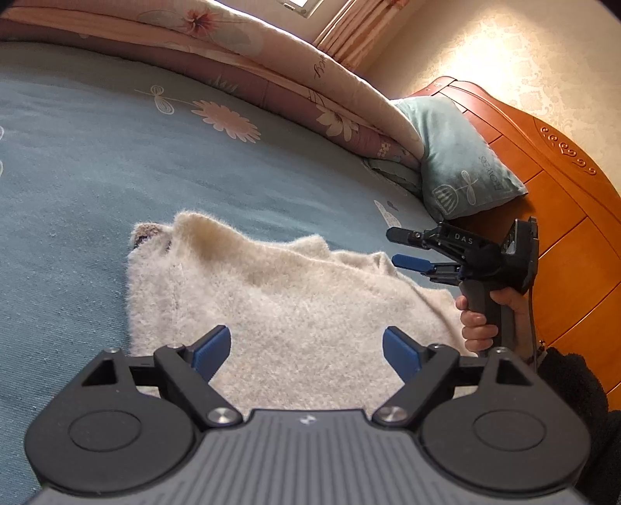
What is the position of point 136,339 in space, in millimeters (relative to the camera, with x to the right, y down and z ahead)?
(-104, 46, 149)

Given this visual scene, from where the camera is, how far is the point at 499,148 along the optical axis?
3.117ft

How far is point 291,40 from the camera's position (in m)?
0.560

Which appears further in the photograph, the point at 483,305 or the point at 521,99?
the point at 521,99

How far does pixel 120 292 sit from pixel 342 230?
0.336 metres

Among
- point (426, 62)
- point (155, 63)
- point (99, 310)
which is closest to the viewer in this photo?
point (99, 310)

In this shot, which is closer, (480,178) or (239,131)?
(239,131)

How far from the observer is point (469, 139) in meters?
0.886

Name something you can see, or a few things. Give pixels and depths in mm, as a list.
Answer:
- orange wooden headboard [543, 187]: 776 mm
- folded floral quilt [272, 66]: 588 mm
- teal pillow [462, 155]: 863 mm
- fluffy cream sweater [280, 303]: 239 mm
- blue-grey sheet [97, 163]: 235 mm

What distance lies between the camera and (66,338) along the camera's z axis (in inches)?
5.27

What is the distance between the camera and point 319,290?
0.269 meters

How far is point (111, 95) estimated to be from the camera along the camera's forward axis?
32.4cm

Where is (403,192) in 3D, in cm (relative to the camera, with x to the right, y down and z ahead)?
(30.9, -22.8, 89.1)

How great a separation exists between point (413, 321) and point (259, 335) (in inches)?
7.63

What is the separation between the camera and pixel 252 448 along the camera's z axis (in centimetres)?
5.0

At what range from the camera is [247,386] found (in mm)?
174

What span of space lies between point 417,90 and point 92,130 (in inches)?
72.23

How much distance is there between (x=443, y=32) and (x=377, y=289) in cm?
214.7
